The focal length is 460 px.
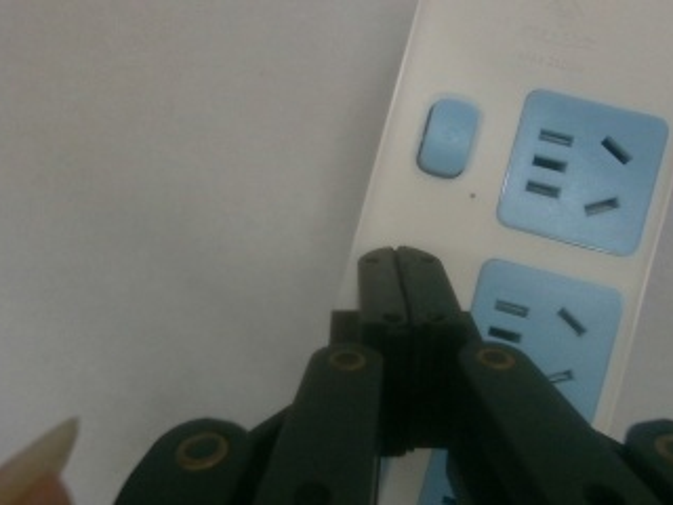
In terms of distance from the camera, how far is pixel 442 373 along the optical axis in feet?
0.249

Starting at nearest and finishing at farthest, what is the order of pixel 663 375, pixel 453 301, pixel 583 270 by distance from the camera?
pixel 453 301, pixel 583 270, pixel 663 375

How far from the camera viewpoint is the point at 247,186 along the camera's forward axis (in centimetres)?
14.5

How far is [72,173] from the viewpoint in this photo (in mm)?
150

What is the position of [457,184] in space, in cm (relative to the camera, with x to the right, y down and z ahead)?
(2.9, -1.7, 11.0)

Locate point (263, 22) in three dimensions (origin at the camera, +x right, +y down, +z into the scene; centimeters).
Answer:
(-2.3, -7.3, 14.5)

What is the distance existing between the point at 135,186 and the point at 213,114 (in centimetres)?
3.4

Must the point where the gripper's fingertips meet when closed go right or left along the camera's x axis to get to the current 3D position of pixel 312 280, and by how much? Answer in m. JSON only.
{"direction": "left", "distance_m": 0.021}

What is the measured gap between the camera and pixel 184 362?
146mm

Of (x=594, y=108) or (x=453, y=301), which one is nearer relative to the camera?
(x=453, y=301)

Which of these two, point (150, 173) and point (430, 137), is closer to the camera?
point (430, 137)

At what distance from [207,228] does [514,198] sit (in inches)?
3.61

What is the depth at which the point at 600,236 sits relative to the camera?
106 millimetres

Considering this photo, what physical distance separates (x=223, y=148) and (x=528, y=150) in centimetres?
9.0

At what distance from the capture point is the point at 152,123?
14.8 cm

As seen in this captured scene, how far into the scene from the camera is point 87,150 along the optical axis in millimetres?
150

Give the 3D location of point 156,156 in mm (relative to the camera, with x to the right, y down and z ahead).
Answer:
(-57, -31, 148)

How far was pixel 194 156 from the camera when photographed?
14.7 centimetres

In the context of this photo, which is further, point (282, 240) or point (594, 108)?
point (282, 240)

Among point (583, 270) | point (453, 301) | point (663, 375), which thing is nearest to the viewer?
point (453, 301)

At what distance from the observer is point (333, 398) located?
0.202 feet

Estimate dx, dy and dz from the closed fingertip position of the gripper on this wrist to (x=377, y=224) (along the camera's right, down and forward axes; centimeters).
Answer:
(-0.3, -1.3, 0.1)

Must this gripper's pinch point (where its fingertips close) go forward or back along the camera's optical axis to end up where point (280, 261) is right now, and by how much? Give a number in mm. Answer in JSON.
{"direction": "forward", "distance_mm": 32}

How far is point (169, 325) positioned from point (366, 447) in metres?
0.109

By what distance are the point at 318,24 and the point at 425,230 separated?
0.079 m

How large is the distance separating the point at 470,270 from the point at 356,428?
6.3 centimetres

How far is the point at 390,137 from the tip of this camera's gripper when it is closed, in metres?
0.035
